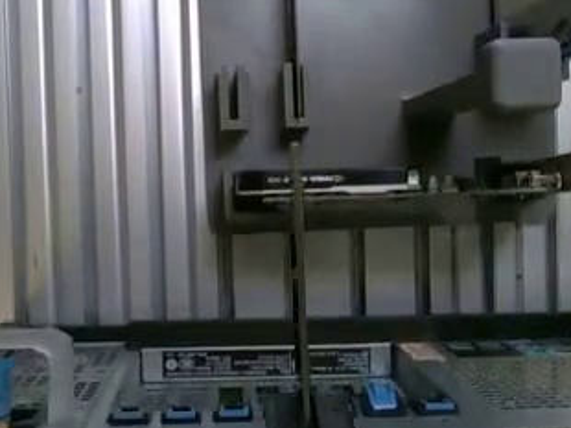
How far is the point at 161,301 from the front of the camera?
0.43m

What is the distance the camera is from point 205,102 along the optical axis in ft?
1.38

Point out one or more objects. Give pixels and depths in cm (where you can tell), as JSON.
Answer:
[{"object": "ram", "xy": [297, 281]}, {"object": "holder", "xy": [398, 59], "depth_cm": 42.9}]

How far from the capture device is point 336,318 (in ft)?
1.39

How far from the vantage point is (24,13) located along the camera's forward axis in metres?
0.41

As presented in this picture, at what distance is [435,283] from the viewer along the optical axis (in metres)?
0.45

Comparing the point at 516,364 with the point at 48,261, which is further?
the point at 48,261

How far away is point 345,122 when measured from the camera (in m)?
0.42

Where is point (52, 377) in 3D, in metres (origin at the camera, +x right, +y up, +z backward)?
(-0.094, -0.066, -0.286)

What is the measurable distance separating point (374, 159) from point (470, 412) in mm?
174

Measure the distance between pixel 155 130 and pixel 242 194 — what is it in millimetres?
90

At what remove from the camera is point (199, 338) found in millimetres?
416

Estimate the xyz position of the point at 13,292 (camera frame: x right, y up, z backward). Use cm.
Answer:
(-15.9, -4.6, -41.7)

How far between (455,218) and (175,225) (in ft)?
0.55

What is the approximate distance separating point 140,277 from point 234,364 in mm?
75

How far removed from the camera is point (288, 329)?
420 mm

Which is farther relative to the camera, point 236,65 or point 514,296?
point 514,296

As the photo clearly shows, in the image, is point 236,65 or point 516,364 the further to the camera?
point 236,65
